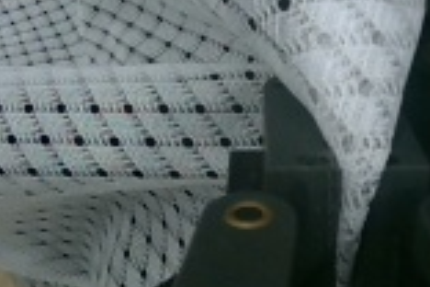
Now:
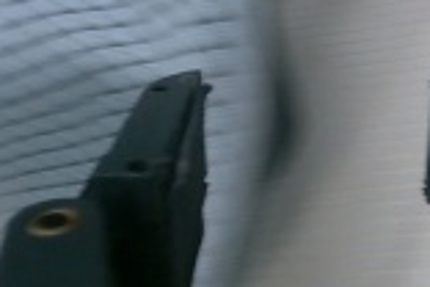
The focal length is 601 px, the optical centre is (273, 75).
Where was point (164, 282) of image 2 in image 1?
on the gripper
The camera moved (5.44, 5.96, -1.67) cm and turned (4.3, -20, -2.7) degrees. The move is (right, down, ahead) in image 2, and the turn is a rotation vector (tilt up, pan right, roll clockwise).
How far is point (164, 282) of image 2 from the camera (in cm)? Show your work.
Match in image 1: it moves with the camera, so can't triangulate
Depth ~ 7.5 cm
